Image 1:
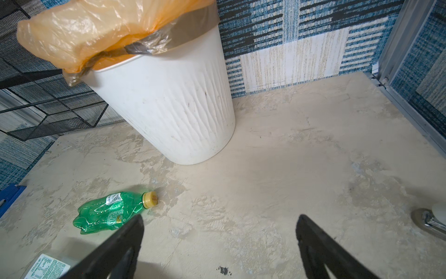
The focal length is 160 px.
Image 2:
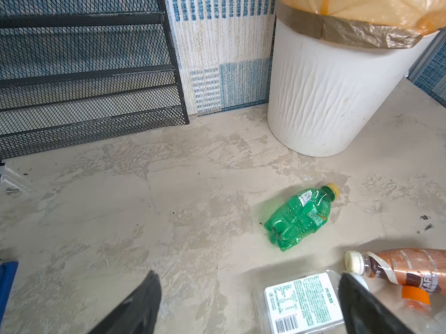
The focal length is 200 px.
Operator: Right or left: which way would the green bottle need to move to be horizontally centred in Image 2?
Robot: Left
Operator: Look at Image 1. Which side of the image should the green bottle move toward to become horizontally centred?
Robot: Right
